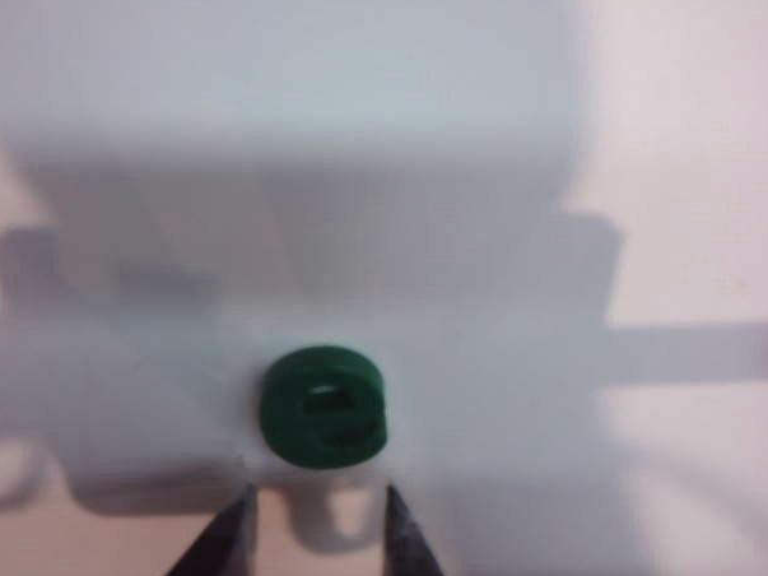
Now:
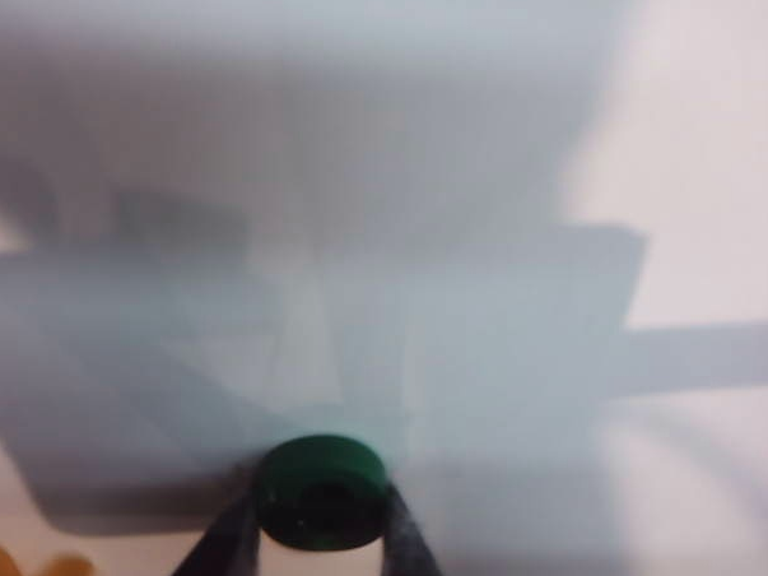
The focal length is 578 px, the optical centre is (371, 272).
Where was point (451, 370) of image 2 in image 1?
[423, 429]
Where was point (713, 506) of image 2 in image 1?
[682, 532]
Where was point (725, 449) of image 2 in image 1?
[675, 480]
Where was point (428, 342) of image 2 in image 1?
[400, 408]
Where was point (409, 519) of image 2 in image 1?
on the gripper
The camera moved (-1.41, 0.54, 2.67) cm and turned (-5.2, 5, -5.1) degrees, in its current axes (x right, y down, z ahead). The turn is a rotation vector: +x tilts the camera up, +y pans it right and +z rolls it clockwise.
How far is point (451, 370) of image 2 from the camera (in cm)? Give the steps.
Same point in image 1: (423, 429)
Lens distortion: small
Corrected for the turn = (423, 429) rotated by (5.2, -5, 5.1) degrees = (360, 375)
Parallax in x = 360 - 451 = -91 px
Pixels from centre = 360 - 371 = -11 px
Depth = (focal length · move right - pixels from centre · move ahead) / parallax = (578 · (-1.41) - (-11) · 2.67) / (-91) = (-814.98 - (-29.37)) / (-91) = -785.61 / (-91) = 8.6 cm
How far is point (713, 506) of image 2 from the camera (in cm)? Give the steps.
Same point in image 1: (682, 532)
Lens distortion: small
Corrected for the turn = (682, 532) rotated by (5.2, -5, 5.1) degrees = (590, 485)
Parallax in x = 590 - 713 = -123 px
Pixels from centre = 590 - 371 = 219 px
Depth = (focal length · move right - pixels from centre · move ahead) / parallax = (578 · (-1.41) - 219 · 2.67) / (-123) = (-814.98 - 584.73) / (-123) = -1399.71 / (-123) = 11.4 cm
